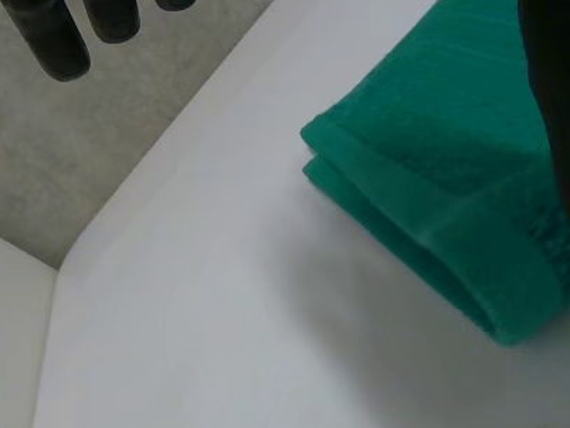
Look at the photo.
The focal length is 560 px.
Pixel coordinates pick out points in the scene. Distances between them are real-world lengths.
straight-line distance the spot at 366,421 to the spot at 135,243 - 0.341 m
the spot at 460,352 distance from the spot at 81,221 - 0.584 m
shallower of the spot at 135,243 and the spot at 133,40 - the spot at 135,243
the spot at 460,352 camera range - 0.171 m
